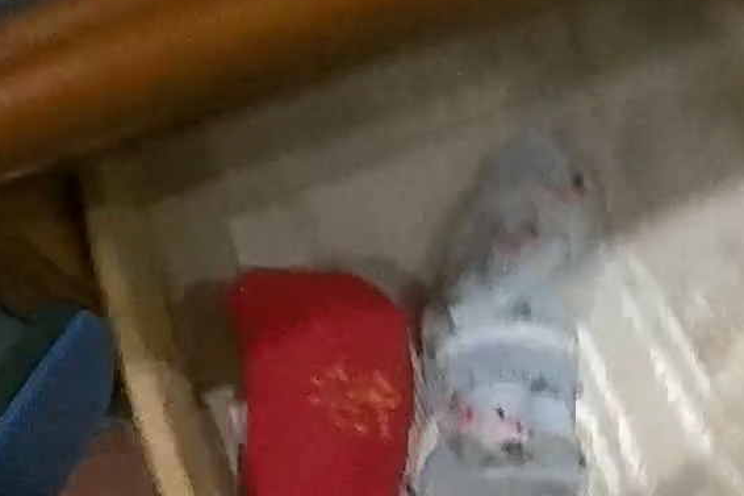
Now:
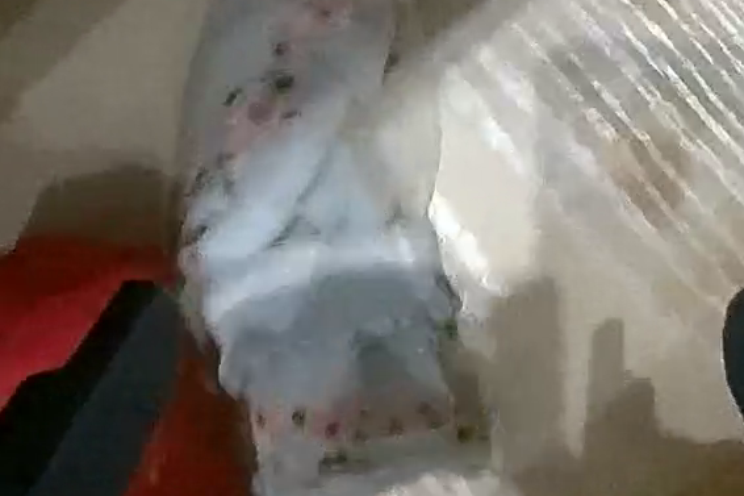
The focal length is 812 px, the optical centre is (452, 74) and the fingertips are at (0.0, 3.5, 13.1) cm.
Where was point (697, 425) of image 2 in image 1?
out of view
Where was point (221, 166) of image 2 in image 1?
[481, 261]
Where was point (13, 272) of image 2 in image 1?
[315, 286]
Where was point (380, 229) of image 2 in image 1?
[561, 330]
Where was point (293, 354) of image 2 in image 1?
[503, 376]
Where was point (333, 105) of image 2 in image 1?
[557, 250]
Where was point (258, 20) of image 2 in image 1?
[521, 190]
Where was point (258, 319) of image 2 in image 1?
[483, 353]
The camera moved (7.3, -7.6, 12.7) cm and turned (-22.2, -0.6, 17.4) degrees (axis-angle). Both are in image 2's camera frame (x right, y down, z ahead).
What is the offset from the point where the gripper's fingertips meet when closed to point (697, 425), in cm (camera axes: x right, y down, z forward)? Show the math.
Same point in image 1: out of view, so can't triangulate
Estimated depth ≈ 19.4 cm
Right of the camera ≈ 6.5 cm
Down from the camera ≈ 9.3 cm
Offset = (right, down, depth) − fingertips = (6.5, 9.3, 19.4) − (0.0, 3.5, 13.1) = (6.5, 5.8, 6.3) cm
If I closed now, would that point be between the fingertips? no
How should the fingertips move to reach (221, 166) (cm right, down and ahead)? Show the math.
Same point in image 1: (481, 261)
Lens distortion: small
Without the rotation = (481, 261) rotated by (22.2, 0.6, -17.4) degrees = (496, -72)
Disparity in x = 496 − 221 = 275 px
Pixels from centre = 496 − 452 = 44 px
Depth = (focal length × move right − pixels from centre × move ahead) ÷ disparity = (812 × 7.3 − 44 × 12.7) ÷ 275 = (5927.6 − 558.8) ÷ 275 = 5368.8 ÷ 275 = 19.5 cm
Right of the camera ≈ -5.7 cm
Down from the camera ≈ 2.3 cm
Offset = (right, down, depth) − fingertips = (-5.7, 2.3, 19.5) − (0.0, 3.5, 13.1) = (-5.7, -1.2, 6.4) cm
If I closed now, would that point be between the fingertips? no
